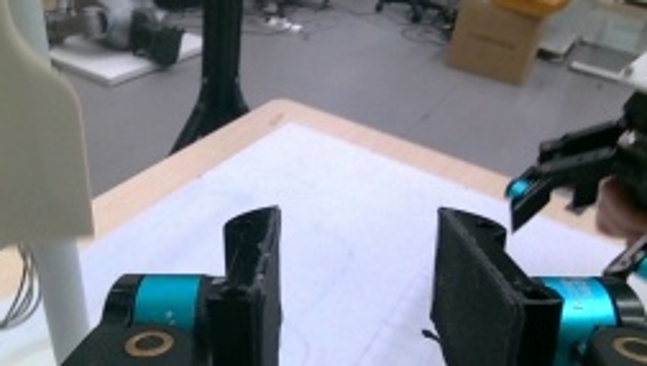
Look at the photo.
camera to the surface at 579,24 distance pls
Report lengths in metres. A rough figure will do. Format: JSON Answer: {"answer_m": 4.06}
camera to the surface at 83,70 distance pls
Report lengths in metres. A rough figure will do. Format: JSON Answer: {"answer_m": 2.32}
camera to the surface at 37,170 distance pls
Report lengths in metres. A rough figure will do. Format: JSON Answer: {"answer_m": 0.18}
camera to the surface at 428,167 distance pls
Report lengths in metres. A rough figure will do. Format: JSON Answer: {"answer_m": 0.73}
